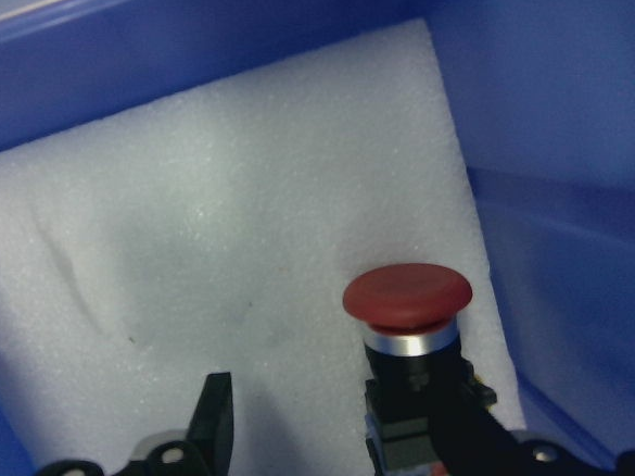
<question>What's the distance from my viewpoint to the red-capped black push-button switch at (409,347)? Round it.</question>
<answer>6 in</answer>
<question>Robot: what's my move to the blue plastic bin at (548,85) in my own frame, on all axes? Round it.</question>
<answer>2 in right, 4 in up and 1 in back</answer>
